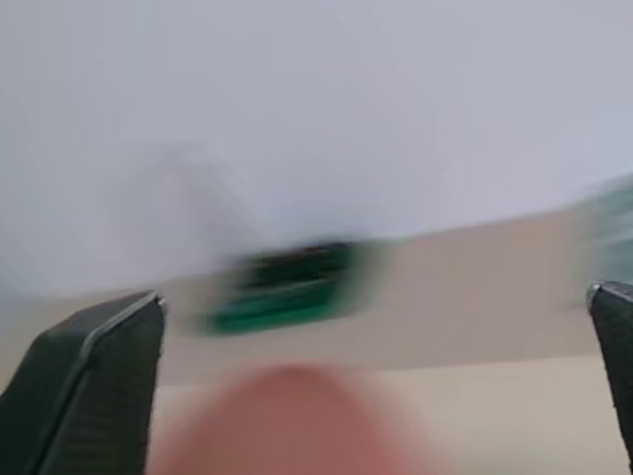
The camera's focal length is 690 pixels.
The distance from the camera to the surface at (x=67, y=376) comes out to 67 mm.
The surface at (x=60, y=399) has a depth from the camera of 64 mm.
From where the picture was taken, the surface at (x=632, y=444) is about 89 mm away.
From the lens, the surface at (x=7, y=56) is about 769 mm away.
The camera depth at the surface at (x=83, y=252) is 844 mm.
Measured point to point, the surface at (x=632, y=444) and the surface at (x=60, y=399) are 71 mm apart.
